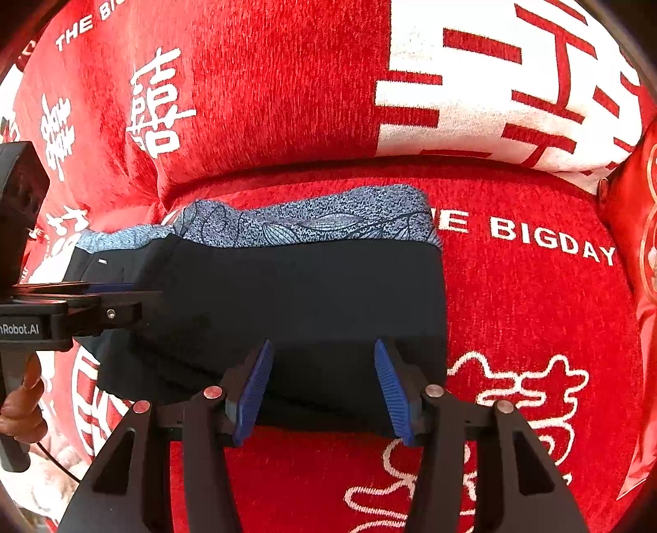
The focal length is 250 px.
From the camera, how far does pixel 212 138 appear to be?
0.763 ft

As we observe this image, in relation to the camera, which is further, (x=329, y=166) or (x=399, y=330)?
(x=329, y=166)

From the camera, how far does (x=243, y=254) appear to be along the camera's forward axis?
0.615ft

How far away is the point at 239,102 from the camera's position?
0.651ft

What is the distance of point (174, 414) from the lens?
6.8 cm

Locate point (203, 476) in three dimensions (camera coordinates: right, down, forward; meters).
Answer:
(-0.029, 0.048, 0.042)

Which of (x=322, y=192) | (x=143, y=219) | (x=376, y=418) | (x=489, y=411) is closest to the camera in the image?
(x=489, y=411)

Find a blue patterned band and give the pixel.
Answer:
(311,221)

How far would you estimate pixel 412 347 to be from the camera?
12.9cm

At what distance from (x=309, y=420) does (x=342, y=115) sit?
246 millimetres

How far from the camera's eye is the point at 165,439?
0.062 meters

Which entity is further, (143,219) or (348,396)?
(143,219)

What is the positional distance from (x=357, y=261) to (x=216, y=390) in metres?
0.116

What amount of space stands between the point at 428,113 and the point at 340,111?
3.21 inches

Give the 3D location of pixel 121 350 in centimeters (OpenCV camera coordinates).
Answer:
(-18.2, 6.6, 16.8)

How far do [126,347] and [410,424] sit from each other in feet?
0.742

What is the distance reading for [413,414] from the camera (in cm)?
6.9

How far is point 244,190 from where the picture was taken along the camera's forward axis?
0.285 metres
